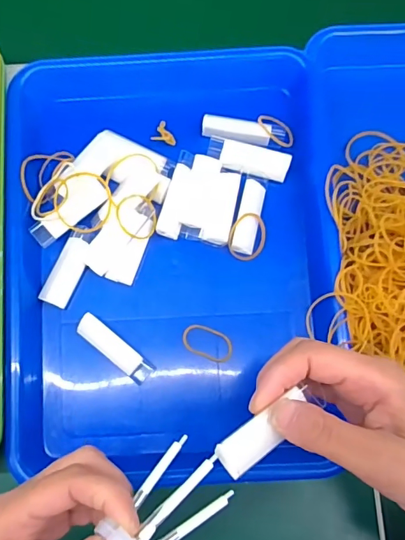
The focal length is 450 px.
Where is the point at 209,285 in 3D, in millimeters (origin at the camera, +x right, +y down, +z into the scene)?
(5, 14, 359)

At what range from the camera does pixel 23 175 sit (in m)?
0.355

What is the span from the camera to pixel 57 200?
0.350 m

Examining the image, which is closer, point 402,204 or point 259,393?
point 259,393

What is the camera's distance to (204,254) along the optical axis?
0.363 metres

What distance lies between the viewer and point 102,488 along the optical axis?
0.198m

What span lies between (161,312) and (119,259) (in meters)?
0.053

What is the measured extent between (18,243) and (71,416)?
13.7cm

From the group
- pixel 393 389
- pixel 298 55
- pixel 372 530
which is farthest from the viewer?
pixel 298 55

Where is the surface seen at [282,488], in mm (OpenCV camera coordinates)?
(64, 174, 342)

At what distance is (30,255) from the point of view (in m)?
0.350

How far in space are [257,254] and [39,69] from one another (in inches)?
8.98

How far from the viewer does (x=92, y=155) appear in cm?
35.9

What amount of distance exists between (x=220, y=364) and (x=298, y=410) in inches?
5.02

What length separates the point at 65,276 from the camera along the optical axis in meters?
0.349

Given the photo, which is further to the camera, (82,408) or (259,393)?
(82,408)

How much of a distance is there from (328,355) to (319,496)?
0.582 feet

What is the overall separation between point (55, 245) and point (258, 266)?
16.4 centimetres

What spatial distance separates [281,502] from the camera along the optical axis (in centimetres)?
34.0

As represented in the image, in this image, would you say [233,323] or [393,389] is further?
[233,323]

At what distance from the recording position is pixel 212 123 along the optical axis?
37.8 centimetres

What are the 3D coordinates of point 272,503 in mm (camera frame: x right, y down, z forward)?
(55, 187, 340)

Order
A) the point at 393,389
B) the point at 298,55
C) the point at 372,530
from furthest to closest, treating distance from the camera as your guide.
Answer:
the point at 298,55 > the point at 372,530 > the point at 393,389
